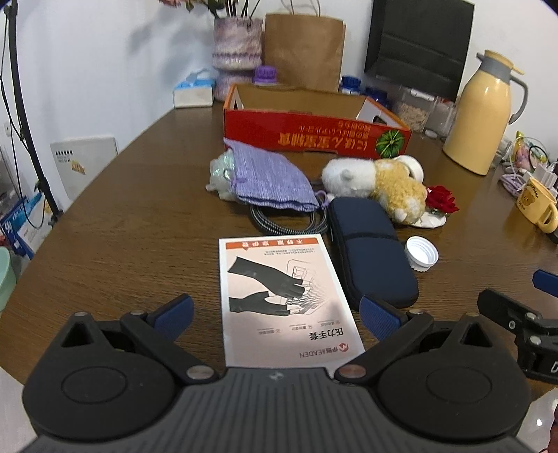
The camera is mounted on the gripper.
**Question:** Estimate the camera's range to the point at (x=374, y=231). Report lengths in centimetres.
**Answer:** Maybe 24.5 cm.

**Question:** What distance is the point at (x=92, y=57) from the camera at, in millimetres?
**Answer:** Somewhere near 572 mm.

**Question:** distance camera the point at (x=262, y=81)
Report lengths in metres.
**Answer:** Roughly 0.562 m.

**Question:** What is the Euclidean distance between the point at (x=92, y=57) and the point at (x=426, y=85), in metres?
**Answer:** roughly 1.054 m

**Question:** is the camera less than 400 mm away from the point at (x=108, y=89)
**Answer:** No

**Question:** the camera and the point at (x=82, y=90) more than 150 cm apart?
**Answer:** No

